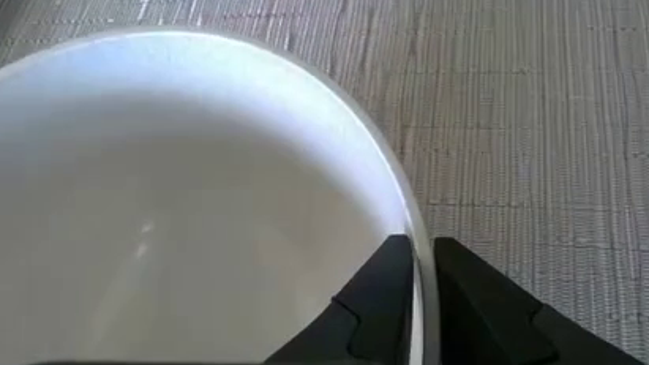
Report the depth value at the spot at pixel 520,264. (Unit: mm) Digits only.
170
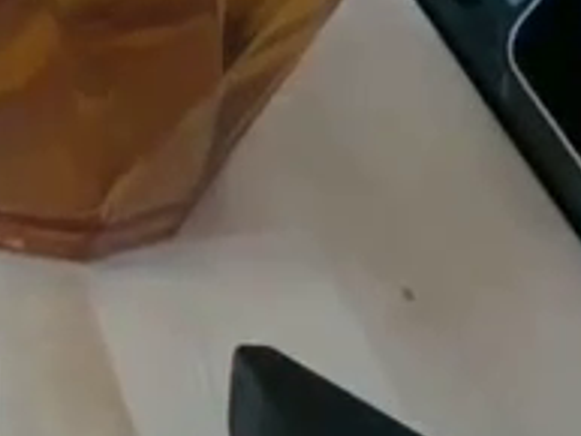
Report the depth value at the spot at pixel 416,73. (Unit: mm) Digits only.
220
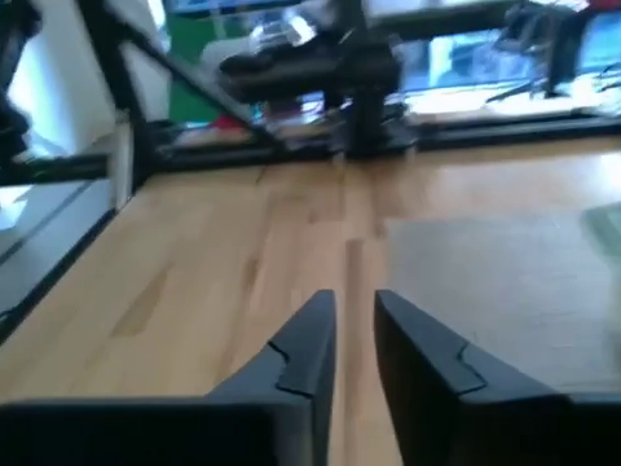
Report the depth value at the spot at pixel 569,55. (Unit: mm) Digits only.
2514
